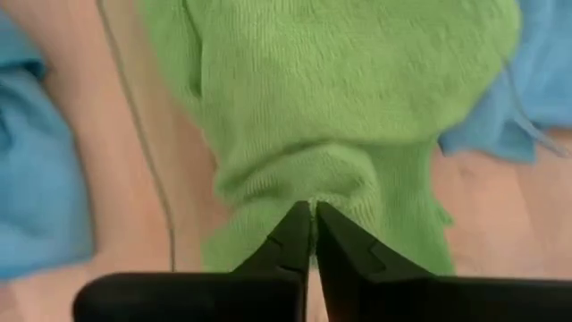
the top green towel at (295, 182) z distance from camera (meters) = 0.121
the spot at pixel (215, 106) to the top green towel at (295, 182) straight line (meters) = 0.052
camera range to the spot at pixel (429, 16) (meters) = 0.121
